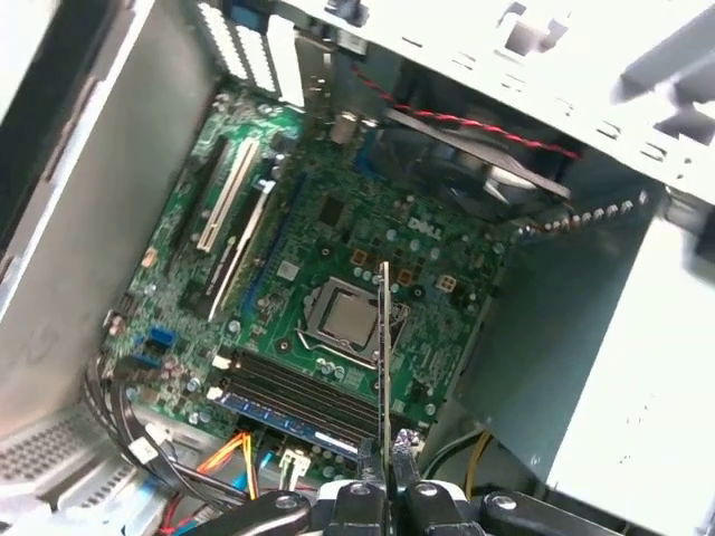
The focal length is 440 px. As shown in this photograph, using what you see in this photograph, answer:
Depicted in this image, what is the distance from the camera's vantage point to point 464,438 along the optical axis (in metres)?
0.323

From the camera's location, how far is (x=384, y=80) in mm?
201

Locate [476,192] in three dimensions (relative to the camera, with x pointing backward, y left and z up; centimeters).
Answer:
(-25.1, -6.8, 4.6)

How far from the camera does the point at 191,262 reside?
32.2 cm

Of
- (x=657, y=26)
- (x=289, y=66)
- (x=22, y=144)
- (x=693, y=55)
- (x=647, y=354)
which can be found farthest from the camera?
(x=657, y=26)

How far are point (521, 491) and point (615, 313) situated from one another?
21.5 cm

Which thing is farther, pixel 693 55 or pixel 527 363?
pixel 693 55

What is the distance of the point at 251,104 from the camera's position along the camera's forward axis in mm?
328

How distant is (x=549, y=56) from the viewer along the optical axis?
0.350m

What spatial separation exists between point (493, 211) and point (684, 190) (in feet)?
0.321

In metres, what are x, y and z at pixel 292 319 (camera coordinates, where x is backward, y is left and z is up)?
(-0.327, 0.047, -0.034)

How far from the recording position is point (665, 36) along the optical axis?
313 mm

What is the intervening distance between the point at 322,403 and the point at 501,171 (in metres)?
0.201

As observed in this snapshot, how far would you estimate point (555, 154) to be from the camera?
0.193m

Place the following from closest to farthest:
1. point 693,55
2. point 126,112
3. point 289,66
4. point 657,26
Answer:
point 126,112, point 289,66, point 693,55, point 657,26

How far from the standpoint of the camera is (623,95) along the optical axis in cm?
35.3

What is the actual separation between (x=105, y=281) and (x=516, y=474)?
13.10 inches

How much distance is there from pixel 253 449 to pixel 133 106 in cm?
22.3

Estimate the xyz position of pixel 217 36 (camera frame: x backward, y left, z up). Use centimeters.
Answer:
(-26.2, 8.3, 14.2)

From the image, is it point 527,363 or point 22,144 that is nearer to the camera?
point 22,144

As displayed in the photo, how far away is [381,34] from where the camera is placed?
0.175 metres

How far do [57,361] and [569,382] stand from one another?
295mm

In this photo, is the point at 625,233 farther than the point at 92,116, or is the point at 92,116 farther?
the point at 625,233
